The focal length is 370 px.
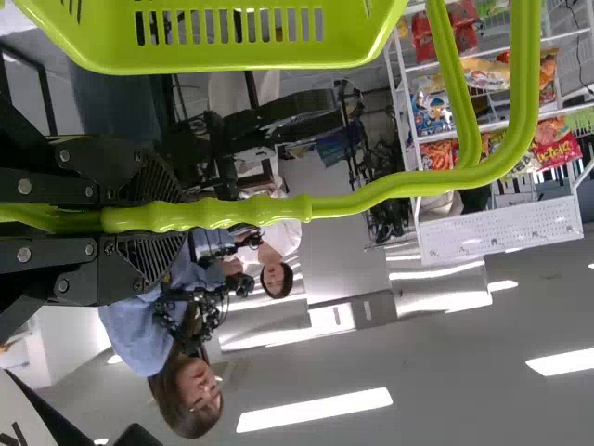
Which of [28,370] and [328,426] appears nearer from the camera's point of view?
[328,426]

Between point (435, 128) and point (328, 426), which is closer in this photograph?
point (435, 128)

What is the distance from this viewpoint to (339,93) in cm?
341.6

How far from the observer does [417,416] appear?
2628 mm

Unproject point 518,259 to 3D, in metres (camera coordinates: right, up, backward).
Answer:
(3.998, -0.726, -6.508)

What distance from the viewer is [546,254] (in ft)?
21.27

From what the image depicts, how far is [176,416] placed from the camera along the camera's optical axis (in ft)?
3.42

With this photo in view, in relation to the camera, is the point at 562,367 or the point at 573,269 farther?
the point at 573,269

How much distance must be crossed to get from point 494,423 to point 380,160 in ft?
7.15

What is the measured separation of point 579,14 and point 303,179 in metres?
3.00

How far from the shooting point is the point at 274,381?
11.723 feet

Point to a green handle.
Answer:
[251, 212]

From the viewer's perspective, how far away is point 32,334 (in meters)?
3.67

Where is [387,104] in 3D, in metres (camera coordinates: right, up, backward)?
(0.947, 1.193, -3.777)

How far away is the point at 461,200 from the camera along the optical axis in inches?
127.08

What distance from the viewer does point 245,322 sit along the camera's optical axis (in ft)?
12.75

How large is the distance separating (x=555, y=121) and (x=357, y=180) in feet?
7.09

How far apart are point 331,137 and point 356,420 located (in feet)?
9.31
